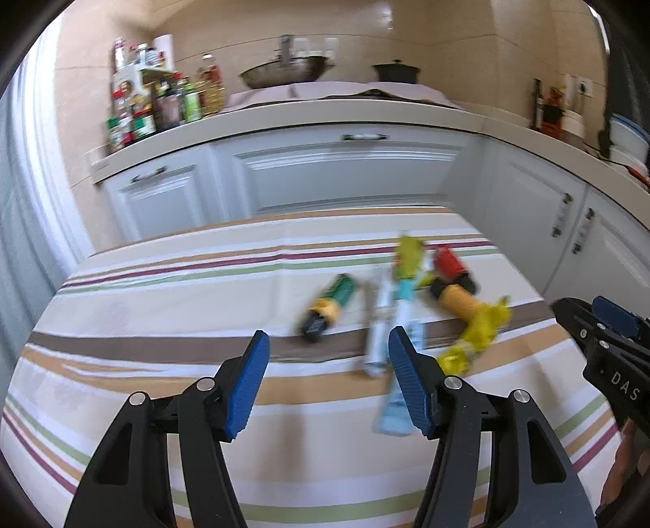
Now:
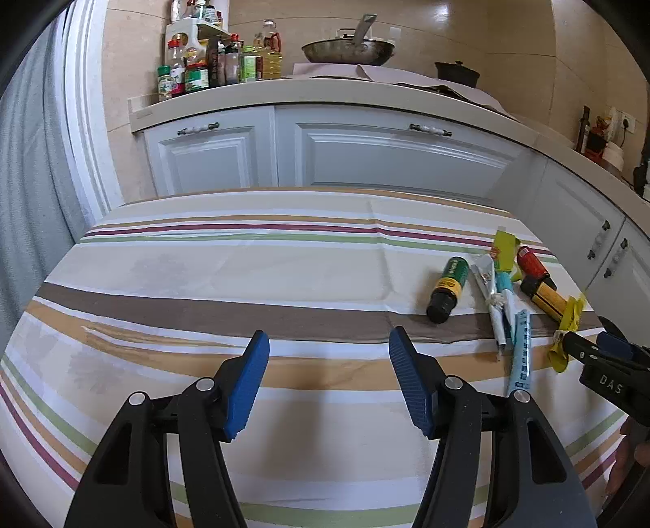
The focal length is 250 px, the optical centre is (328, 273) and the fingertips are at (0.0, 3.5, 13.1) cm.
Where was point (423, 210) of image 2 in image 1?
[340, 225]
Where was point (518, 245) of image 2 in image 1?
[426, 247]
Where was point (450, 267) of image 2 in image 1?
[331, 286]
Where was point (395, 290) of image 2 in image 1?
[278, 314]
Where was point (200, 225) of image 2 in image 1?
[142, 272]
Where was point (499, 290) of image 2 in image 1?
[395, 301]
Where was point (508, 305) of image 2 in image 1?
[397, 317]
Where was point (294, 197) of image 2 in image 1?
[218, 234]
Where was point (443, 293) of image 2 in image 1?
[311, 315]
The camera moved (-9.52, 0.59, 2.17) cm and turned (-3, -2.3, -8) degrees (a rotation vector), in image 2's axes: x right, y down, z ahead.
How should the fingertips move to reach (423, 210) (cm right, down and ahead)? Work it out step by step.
Same point in image 1: (340, 225)
Lens distortion: too large to triangulate
Estimated depth ~ 32.3 cm
Right of the camera ~ 13.2 cm
Down from the camera ~ -8.7 cm
From the fingertips = (right, down, depth) - fingertips = (13.2, -8.7, 32.3) - (0.0, 3.5, 13.1) = (13.2, -12.2, 19.2) cm
Between the fingers? no
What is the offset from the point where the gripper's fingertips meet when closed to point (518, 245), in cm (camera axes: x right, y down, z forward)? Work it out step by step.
Same point in image 1: (426, 247)
Lens distortion: too large to triangulate
Estimated depth ~ 21.3 cm
Right of the camera ~ 20.7 cm
Down from the camera ~ -3.0 cm
From the fingertips = (right, down, depth) - fingertips = (20.7, -3.0, 21.3) - (0.0, 3.5, 13.1) = (20.7, -6.5, 8.2) cm
Between the fingers? no
